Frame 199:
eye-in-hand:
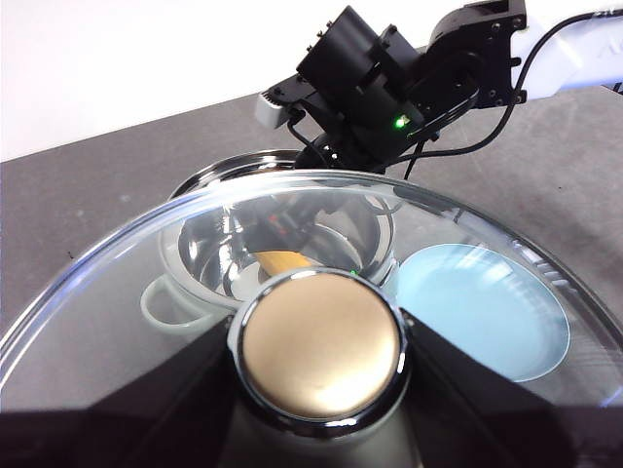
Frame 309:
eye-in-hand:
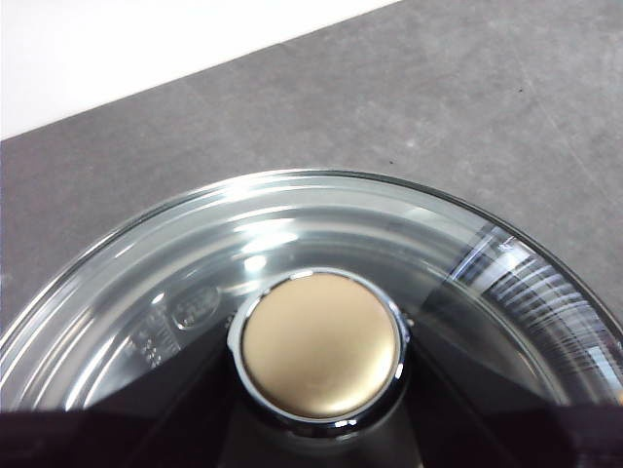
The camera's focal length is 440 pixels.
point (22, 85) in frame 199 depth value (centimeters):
70
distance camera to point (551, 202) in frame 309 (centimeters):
43
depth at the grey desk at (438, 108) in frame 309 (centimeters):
53
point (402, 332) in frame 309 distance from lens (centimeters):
10
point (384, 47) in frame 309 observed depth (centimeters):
63
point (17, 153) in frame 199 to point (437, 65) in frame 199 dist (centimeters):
74
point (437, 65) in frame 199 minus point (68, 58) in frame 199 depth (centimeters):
-39
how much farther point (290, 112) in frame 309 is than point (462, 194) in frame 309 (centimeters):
9
